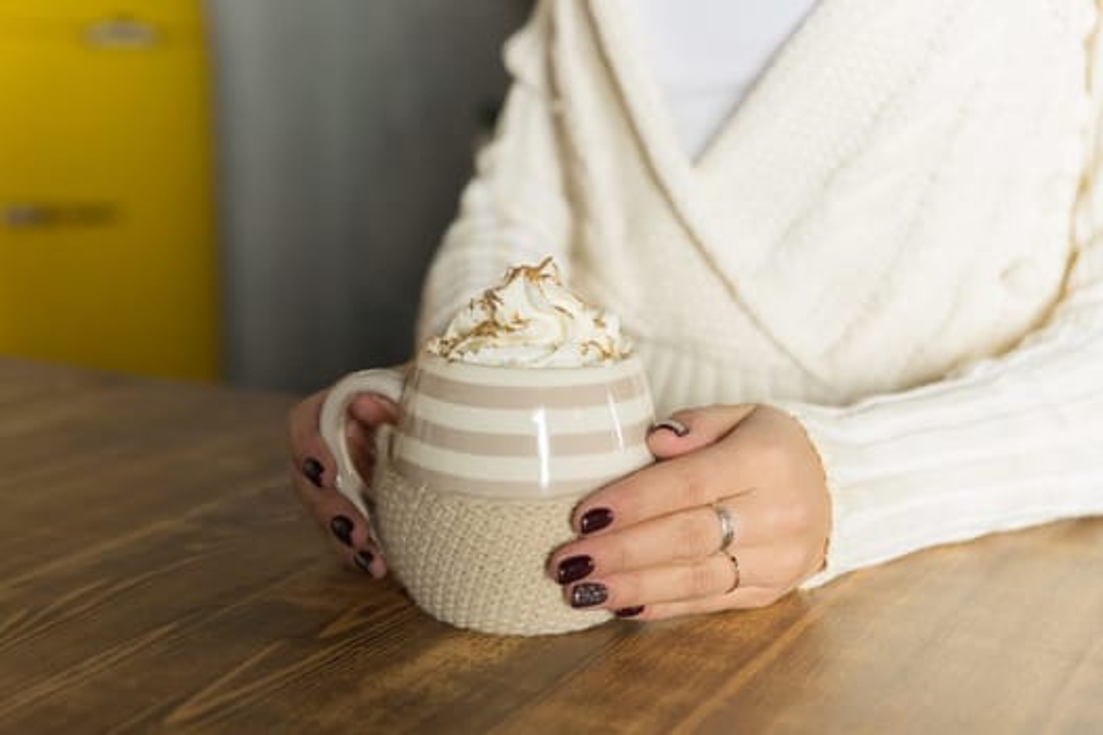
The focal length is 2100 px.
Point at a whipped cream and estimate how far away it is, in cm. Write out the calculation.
Position in the image: (532, 326)
Edge pixels: (431, 339), (618, 326)
Apparent size = sqrt((618 - 431)**2 + (339 - 326)**2) = 187 px
True size ~ 7.1 cm
Distance from the camera = focal length * true size / apparent size = 2100 * 7.1 / 187 = 79.7 cm
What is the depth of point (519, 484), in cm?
77.9
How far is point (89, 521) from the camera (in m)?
0.93
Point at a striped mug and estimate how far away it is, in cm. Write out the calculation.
Position in the image: (490, 477)
Edge pixels: (385, 549), (641, 376)
Apparent size = sqrt((641 - 385)**2 + (549 - 376)**2) = 309 px
True size ~ 11.6 cm
Distance from the camera = focal length * true size / apparent size = 2100 * 11.6 / 309 = 78.8 cm
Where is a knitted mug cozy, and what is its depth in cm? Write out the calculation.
Position in the image: (477, 557)
Edge pixels: (372, 505), (608, 618)
Apparent size = sqrt((608 - 372)**2 + (618 - 505)**2) = 262 px
True size ~ 9.8 cm
Distance from the camera = focal length * true size / apparent size = 2100 * 9.8 / 262 = 78.5 cm
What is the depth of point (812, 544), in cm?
83.7
